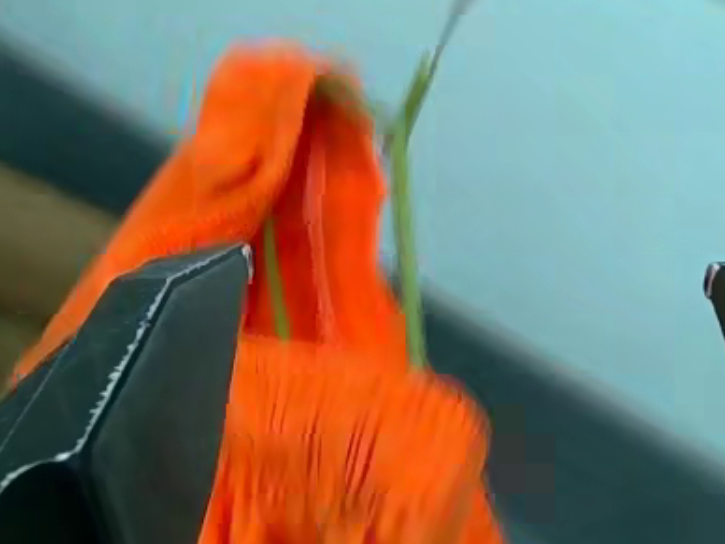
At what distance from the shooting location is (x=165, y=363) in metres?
0.07

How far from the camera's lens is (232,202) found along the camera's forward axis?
17.3 centimetres

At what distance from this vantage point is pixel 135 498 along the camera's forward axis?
0.07 m

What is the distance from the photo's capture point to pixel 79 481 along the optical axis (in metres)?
0.06

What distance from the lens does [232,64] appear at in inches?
7.10

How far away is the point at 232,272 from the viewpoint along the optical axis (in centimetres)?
9.9

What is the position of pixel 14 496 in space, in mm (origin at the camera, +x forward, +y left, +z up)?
(59, 26, -17)

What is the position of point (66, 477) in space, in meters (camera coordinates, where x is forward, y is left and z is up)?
(0.061, 0.023, -0.016)

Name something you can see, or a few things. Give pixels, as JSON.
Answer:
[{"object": "thin wire hanger", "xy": [402, 215]}]

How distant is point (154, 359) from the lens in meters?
0.07

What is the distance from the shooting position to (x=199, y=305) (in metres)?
0.09
